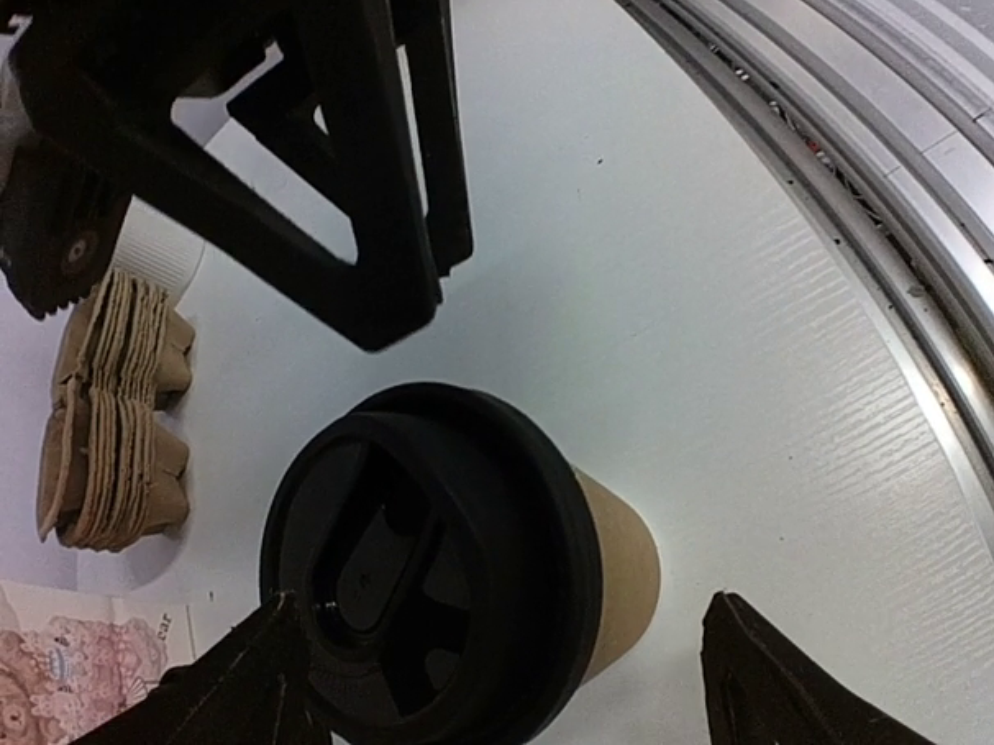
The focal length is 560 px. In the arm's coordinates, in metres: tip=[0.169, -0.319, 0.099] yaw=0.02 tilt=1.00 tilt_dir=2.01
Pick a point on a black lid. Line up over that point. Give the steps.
Black lid: at (432, 535)
Where the gripper would land: (507, 630)
Error right in the image: about -0.008 m
Error up in the image: about 0.017 m
Image right, in the arm's axes = (cos(yaw), sin(yaw)) = (cos(0.02), sin(0.02)) = (1.000, 0.020)
Image up, in the arm's axes = (-sin(yaw), cos(yaw)) = (-0.020, 1.000)
Move = error right * image right + error up * image up = -0.008 * (1.000, 0.020) + 0.017 * (-0.020, 1.000) = (-0.008, 0.017) m
Target = tip + move = (0.169, -0.319) + (-0.008, 0.017) = (0.161, -0.302) m
Distance to move = sqrt((-0.008)^2 + 0.017^2) = 0.019 m
Lined up to begin with (within 0.02 m)? 0.019 < 0.02, so yes
